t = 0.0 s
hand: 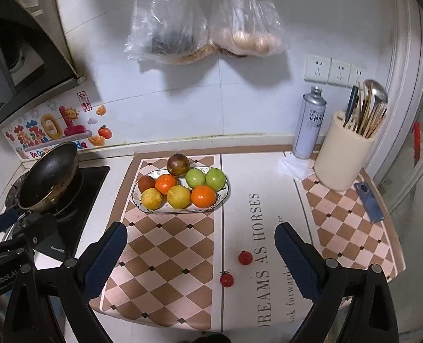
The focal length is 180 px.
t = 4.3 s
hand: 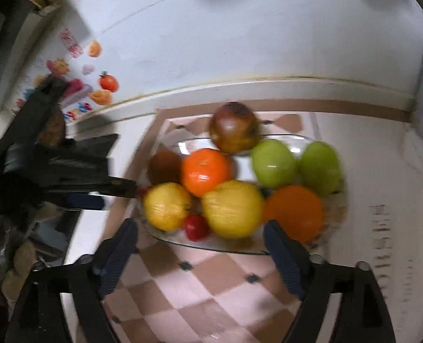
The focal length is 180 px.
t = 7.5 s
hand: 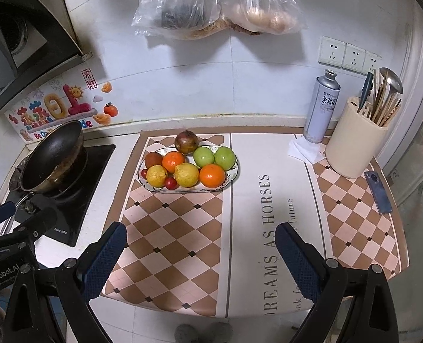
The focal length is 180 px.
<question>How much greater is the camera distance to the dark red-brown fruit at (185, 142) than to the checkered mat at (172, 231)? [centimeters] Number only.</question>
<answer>6.7</answer>
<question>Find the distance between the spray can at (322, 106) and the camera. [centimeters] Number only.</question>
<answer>44.4</answer>
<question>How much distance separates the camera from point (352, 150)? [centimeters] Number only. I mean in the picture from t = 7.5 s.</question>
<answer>39.3</answer>
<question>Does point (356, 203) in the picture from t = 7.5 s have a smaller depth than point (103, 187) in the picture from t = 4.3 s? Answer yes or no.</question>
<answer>no</answer>
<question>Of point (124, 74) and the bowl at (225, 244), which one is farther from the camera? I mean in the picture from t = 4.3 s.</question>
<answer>point (124, 74)</answer>
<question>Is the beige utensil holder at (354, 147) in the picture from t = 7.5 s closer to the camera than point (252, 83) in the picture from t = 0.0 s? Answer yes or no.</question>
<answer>yes</answer>
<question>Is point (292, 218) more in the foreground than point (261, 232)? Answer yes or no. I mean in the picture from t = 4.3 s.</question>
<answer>yes</answer>
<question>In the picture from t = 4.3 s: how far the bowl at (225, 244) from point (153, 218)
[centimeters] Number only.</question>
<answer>8.4</answer>
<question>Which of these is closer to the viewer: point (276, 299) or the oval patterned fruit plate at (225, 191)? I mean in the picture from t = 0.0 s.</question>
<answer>point (276, 299)</answer>
